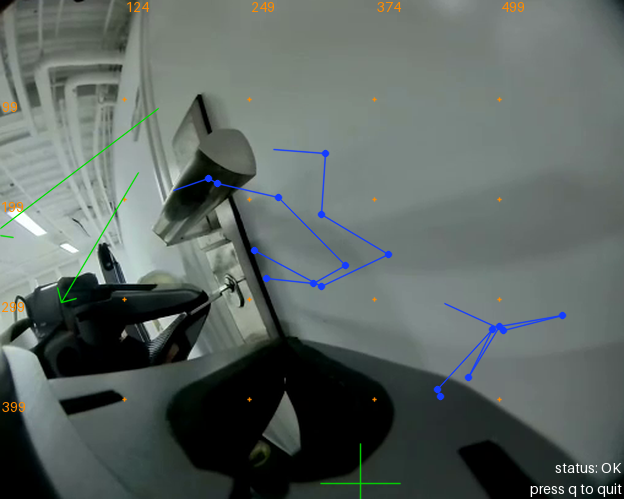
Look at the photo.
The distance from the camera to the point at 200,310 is 131 millimeters.
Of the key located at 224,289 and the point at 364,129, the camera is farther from the key located at 224,289.
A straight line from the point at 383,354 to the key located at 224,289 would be 160 millimeters long.
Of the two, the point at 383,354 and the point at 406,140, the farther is the point at 383,354.
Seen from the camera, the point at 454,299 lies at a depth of 86 millimeters.
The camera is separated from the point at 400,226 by 91 millimeters.
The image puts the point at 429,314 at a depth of 95 millimeters.
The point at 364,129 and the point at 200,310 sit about 169 millimeters from each other.
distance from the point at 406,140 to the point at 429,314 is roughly 92 millimeters
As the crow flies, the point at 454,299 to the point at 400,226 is 49 millimeters.
